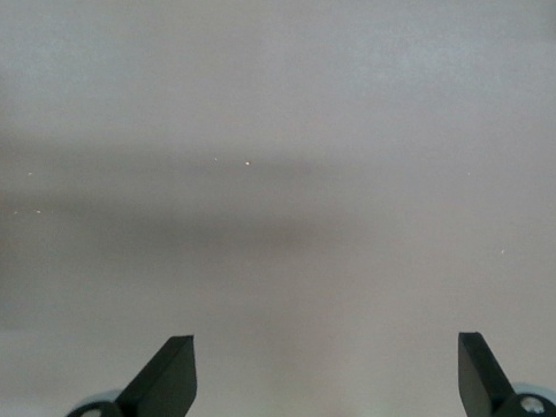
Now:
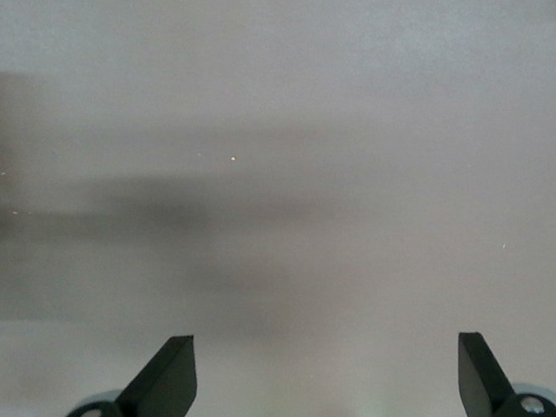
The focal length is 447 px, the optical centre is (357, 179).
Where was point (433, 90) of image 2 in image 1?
[436, 102]
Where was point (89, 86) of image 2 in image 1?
[115, 94]
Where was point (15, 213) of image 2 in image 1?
[39, 212]
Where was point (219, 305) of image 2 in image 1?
[228, 306]
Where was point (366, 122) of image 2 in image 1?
[373, 131]
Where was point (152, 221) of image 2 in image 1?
[168, 222]
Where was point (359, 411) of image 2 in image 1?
[362, 414]
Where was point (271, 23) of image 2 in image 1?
[287, 38]
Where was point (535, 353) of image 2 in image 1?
[534, 357]
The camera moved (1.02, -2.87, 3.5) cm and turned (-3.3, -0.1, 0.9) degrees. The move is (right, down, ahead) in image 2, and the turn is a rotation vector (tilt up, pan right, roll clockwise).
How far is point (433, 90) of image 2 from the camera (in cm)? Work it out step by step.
Match in image 1: (436, 102)
Lens distortion: small
Without the rotation = (436, 102) rotated by (3.3, 0.1, -0.9) degrees = (436, 74)
Parallax in y = 74 − 90 = -16 px
Pixels from centre = 74 − 179 = -105 px
Depth = (focal length × move down − pixels from centre × move ahead) ÷ parallax = (447 × (-2.87) − (-105) × 3.5) ÷ (-16) = (-1282.89 − (-367.5)) ÷ (-16) = -915.39 ÷ (-16) = 57.2 cm
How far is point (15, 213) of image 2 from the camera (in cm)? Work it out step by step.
Match in image 1: (39, 212)
Lens distortion: small
Without the rotation = (39, 212) rotated by (3.3, 0.1, -0.9) degrees = (41, 191)
Parallax in x = 41 − 15 = 26 px
Pixels from centre = 41 − 357 = -316 px
Depth = (focal length × move right − pixels from centre × move ahead) ÷ parallax = (447 × 1.02 − (-316) × 3.5) ÷ 26 = (455.94 − (-1106)) ÷ 26 = 1561.94 ÷ 26 = 60.1 cm
